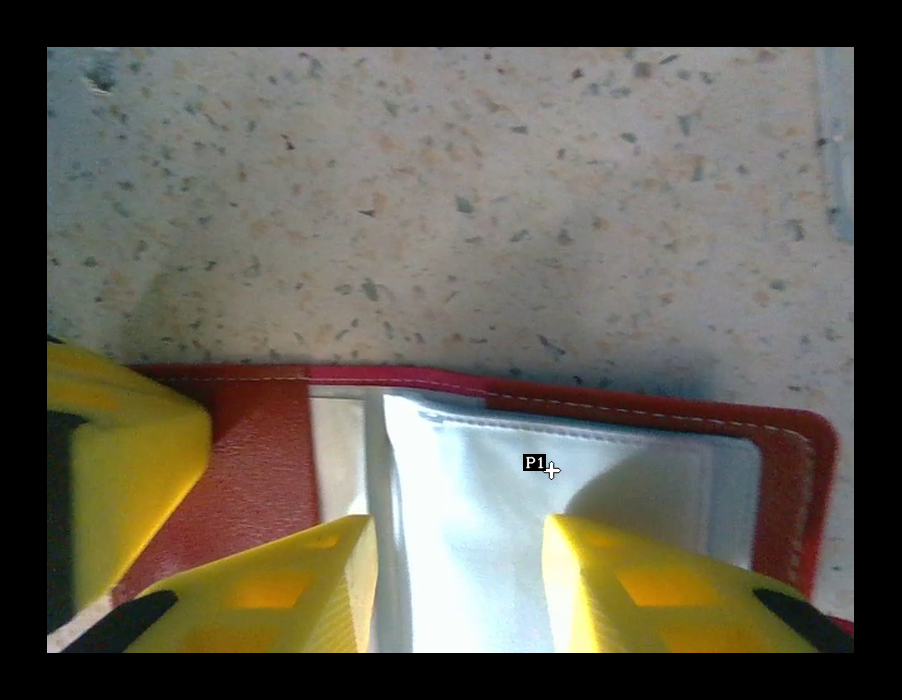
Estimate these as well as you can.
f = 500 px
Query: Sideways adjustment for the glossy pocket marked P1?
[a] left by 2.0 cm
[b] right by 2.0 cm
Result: b
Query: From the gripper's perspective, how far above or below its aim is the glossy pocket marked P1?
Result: up by 0.3 cm
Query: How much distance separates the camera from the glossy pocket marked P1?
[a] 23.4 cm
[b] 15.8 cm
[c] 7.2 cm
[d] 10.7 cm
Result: d
